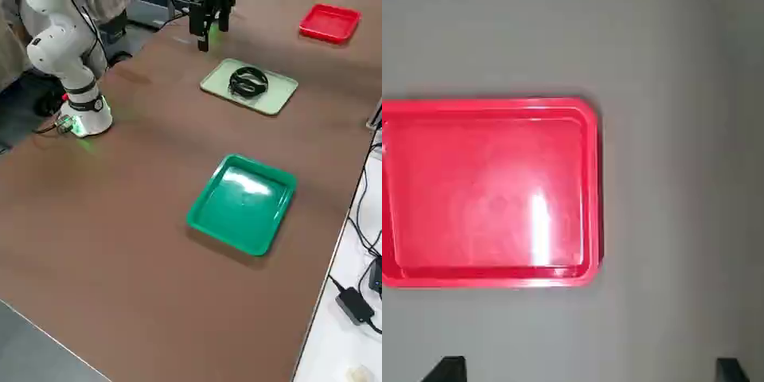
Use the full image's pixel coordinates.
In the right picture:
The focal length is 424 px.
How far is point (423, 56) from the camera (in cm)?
59.2
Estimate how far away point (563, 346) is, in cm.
65.7
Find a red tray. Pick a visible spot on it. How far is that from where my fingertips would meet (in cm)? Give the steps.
Where the fingertips would meet: at (594, 363), depth ~ 15.6 cm
Red tray: at (479, 192), depth ~ 61.9 cm
Ahead = object depth - fingertip depth = 61.9 - 15.6 = 46.3 cm
Right of the fingertips ~ -19.3 cm
Down from the fingertips ~ -10.2 cm
Total distance = sqrt(ahead**2 + right**2 + down**2) = sqrt(46.3**2 + (-19.3)**2 + (-10.2)**2) = 51.2 cm
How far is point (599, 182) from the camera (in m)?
0.616
